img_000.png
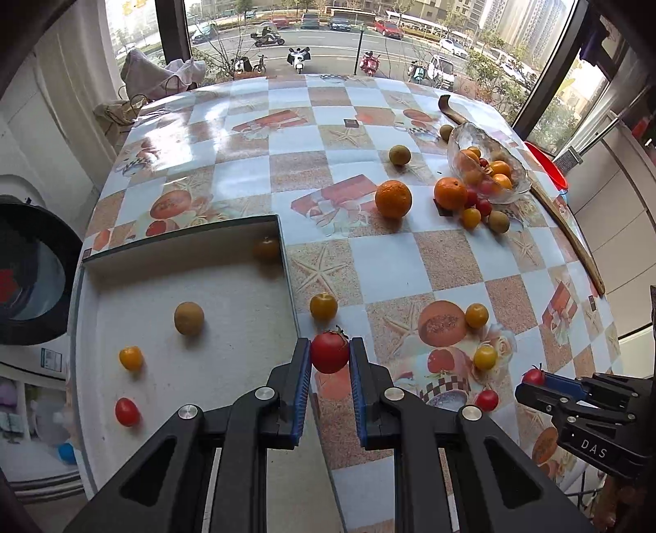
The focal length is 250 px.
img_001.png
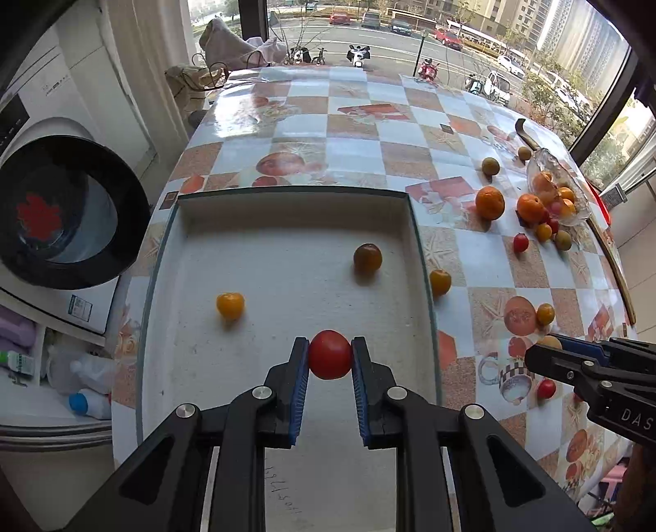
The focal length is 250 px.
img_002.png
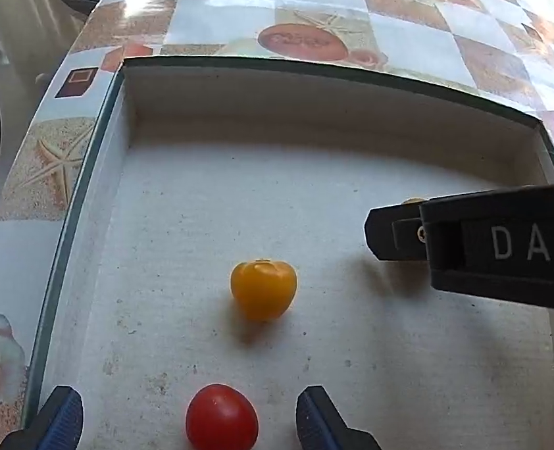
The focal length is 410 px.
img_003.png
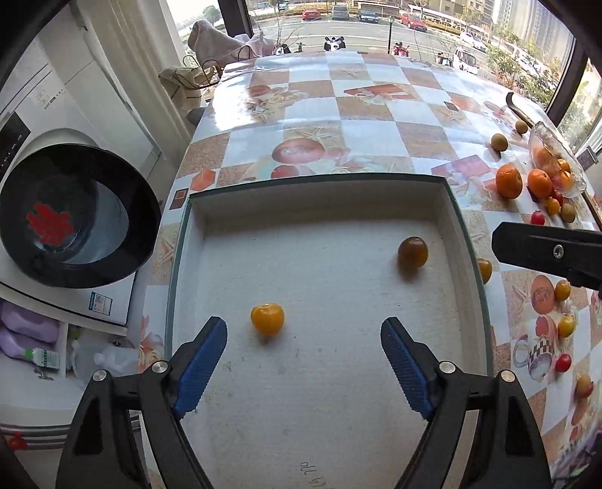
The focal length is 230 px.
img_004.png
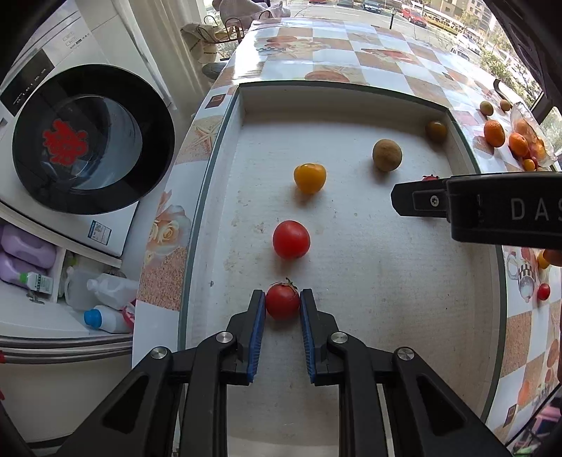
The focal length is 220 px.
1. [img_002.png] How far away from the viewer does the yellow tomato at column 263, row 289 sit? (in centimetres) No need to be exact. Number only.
13
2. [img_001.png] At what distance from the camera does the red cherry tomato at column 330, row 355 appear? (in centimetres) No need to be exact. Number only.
11
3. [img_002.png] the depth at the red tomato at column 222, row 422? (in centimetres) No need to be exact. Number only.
10
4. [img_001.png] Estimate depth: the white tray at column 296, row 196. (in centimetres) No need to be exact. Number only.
21
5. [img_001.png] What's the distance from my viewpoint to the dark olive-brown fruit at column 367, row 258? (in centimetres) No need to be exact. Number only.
19
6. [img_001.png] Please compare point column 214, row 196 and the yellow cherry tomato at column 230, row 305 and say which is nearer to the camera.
yellow cherry tomato at column 230, row 305
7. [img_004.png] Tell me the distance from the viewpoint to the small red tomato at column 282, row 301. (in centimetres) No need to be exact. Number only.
11
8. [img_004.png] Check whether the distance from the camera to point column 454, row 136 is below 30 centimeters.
yes
